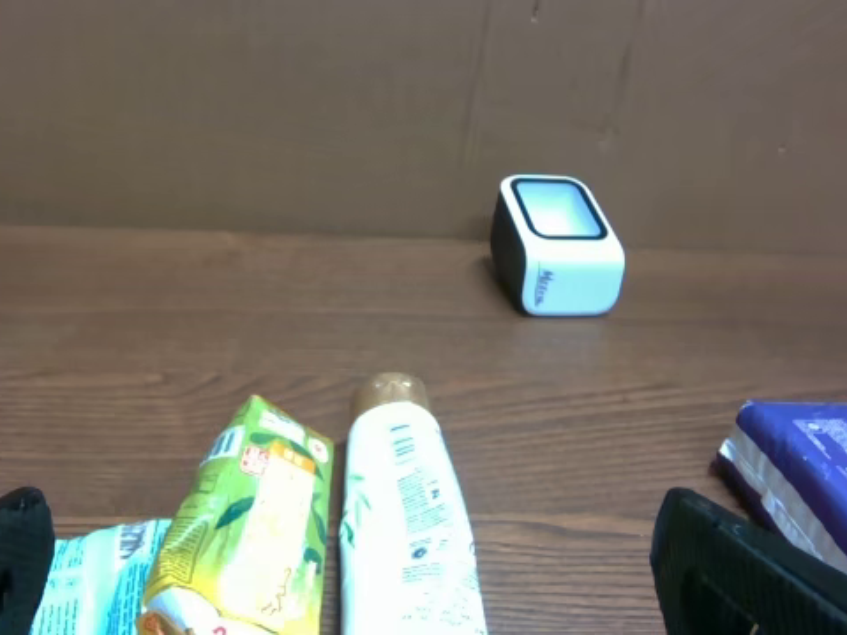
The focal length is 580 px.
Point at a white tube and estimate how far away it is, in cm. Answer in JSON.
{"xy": [408, 567], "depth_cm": 23.6}
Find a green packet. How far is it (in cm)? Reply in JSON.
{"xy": [237, 581], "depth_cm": 22.2}
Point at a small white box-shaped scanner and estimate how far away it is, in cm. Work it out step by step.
Pixel: (554, 244)
Opposite edges: (491, 245), (620, 245)
Apparent size = 620 - 491 = 129 px
Actual size ≈ 11.0 cm
Distance from the camera = focal length · actual size / apparent size = 580 · 11.0 / 129 = 49.5 cm
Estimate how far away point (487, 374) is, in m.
0.42
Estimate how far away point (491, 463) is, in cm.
34.4
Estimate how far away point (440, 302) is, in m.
0.51
